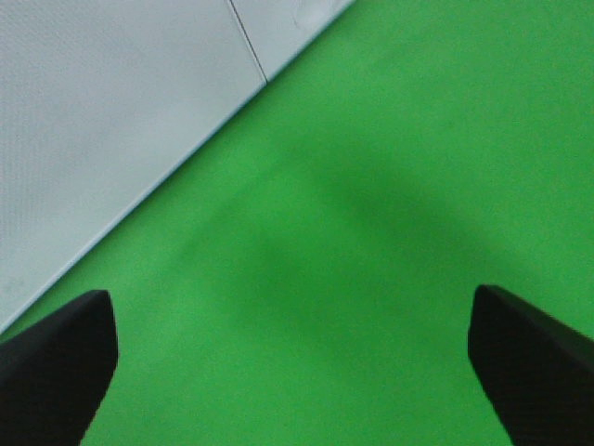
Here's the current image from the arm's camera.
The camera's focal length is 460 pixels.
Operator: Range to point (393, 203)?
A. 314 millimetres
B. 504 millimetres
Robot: A.
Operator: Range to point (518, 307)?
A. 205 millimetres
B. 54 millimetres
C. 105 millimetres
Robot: C.
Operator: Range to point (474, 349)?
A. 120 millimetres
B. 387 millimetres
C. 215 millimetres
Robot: A.
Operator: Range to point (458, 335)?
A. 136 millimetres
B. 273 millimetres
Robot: B.
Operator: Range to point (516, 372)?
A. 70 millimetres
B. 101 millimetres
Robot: B.
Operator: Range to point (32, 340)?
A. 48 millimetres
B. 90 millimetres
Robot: B.
